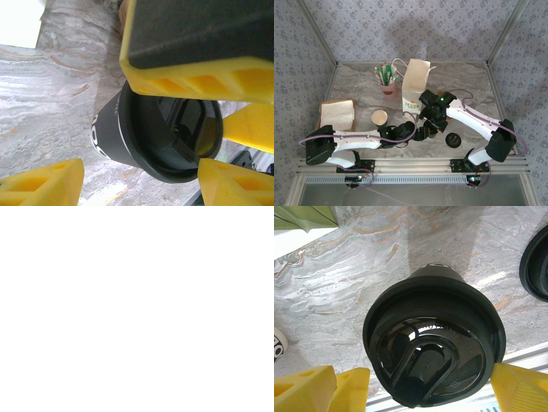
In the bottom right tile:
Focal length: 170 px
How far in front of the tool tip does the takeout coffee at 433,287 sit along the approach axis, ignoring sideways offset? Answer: 0.016 m more.
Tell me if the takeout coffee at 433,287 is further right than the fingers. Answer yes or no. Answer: Yes
